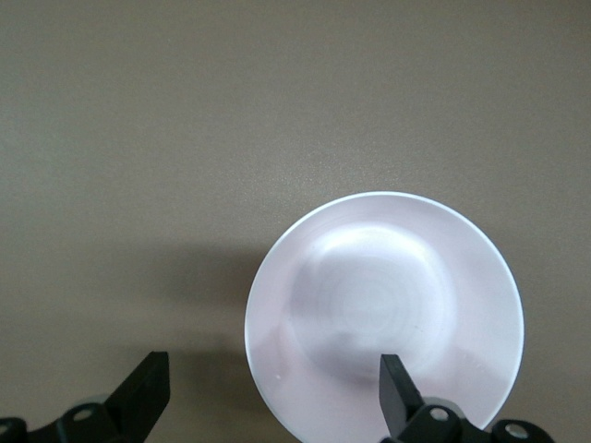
distance camera the spot at (412, 103)
Answer in centimetres.
=> Roughly 19 centimetres.
Distance, the pink bowl at (384, 305) to the spot at (99, 379)? Answer in centimetres.
=> Roughly 17 centimetres.
Report the depth value at the spot at (483, 120). Answer in centimetres.
=> Roughly 19 centimetres.
